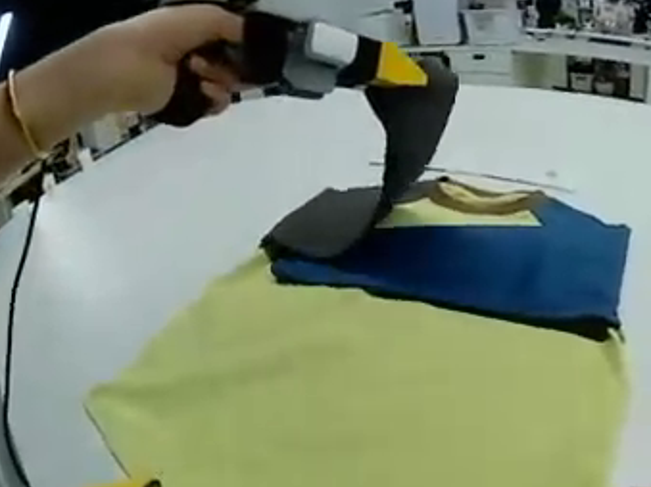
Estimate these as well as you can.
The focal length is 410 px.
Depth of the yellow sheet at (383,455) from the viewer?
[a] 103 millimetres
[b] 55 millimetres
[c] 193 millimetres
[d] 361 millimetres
c
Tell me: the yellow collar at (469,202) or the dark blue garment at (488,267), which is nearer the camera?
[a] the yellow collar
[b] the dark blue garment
b
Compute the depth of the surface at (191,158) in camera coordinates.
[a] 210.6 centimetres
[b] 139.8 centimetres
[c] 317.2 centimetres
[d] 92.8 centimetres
d
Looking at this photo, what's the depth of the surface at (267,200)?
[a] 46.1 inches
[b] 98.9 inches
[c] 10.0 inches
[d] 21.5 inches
d
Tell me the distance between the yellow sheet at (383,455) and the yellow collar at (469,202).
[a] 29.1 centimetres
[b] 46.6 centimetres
a
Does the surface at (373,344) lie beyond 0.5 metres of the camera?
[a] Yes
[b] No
b
